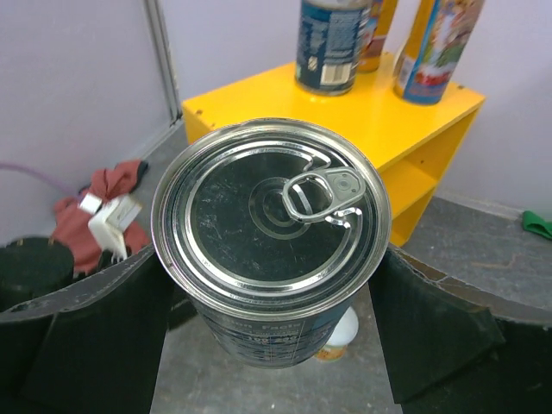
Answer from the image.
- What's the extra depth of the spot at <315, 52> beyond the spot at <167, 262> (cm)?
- 30.6 centimeters
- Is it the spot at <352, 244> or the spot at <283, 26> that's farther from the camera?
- the spot at <283, 26>
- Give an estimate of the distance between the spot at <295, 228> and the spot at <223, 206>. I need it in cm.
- 2.7 centimeters
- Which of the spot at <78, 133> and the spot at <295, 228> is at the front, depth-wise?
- the spot at <295, 228>
